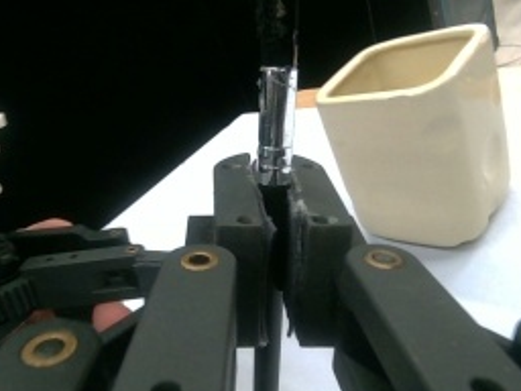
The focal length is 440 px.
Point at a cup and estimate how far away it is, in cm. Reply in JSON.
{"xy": [410, 100], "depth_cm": 21.4}
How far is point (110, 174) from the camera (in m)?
1.190
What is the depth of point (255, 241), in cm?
8.3
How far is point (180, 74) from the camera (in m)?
1.272
